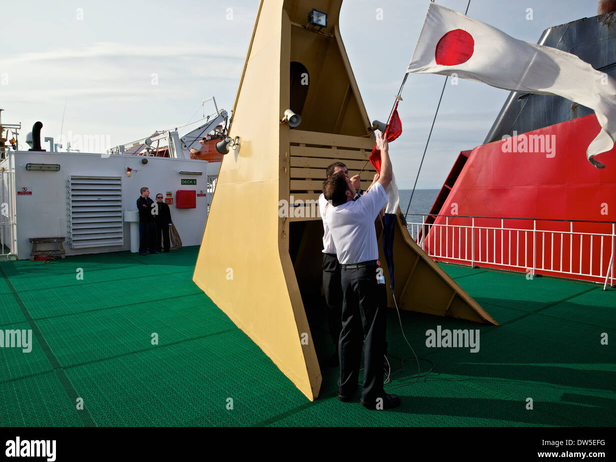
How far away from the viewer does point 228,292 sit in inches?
245

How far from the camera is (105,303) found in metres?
7.02

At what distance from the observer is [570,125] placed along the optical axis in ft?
27.9

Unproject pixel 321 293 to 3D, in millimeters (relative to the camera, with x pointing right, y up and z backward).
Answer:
(234, -1085, -7264)

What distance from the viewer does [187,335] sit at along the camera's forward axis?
5.40m

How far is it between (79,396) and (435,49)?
479 centimetres

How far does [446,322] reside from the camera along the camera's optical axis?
582 centimetres

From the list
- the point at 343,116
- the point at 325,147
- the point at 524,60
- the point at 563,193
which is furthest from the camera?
the point at 563,193

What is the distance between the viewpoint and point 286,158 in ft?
15.6

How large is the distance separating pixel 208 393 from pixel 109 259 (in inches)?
375

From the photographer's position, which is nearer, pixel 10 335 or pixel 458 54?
pixel 458 54

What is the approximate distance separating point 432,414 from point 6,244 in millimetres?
15501

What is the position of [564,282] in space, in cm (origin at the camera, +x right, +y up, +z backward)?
(509, -103, -833)

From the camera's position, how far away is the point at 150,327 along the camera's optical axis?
5.73 m

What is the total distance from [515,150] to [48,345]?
9743mm

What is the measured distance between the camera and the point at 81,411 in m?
3.46

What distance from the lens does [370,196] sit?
3.56 meters

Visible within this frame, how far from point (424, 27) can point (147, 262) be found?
9.50 m

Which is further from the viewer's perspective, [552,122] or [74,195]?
[74,195]

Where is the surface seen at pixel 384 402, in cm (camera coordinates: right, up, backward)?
(64, -145, -352)

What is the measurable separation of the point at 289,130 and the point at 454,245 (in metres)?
7.35
